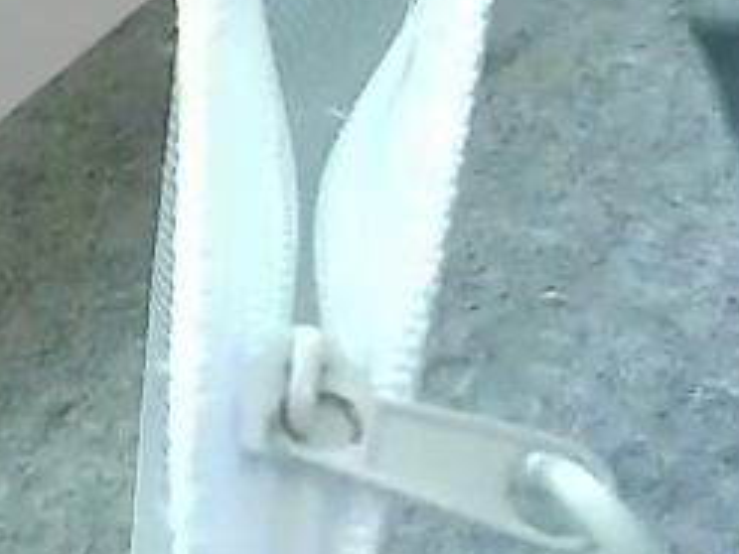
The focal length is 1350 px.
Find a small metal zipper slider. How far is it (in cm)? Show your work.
Position in the image: (317, 415)
Edges: (251, 378), (541, 477)
Size in the image = √((541 − 251)² + (477 − 378)²) = 306 px
Real size ≈ 2.4 cm
Depth = focal length × real size / size in the image = 1350 × 2.4 / 306 = 10.6 cm
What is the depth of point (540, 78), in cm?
39.9
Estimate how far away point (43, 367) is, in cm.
39.9
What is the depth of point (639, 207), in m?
0.351
